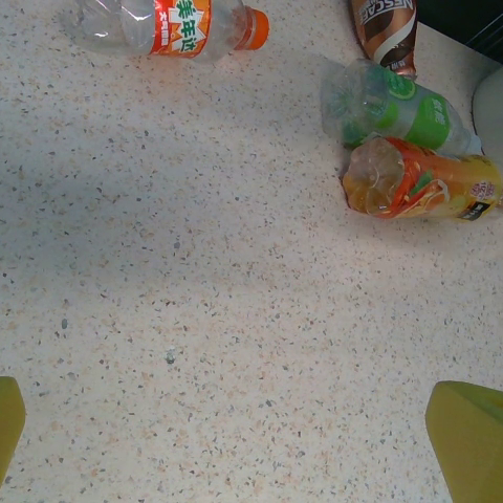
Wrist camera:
### Is the tool tip left of the orange bottle at 428,189?
yes

### Left of the end effector or right of it, where's the brown bottle at 387,27?
right

### Can you see if the green bottle at 400,105 is left of the fingertips?
no

### Which direction and how far sideways to align the fingertips with the orange-capped bottle at 166,22? A rough figure will do. Write numbers in words.
four centimetres to the left

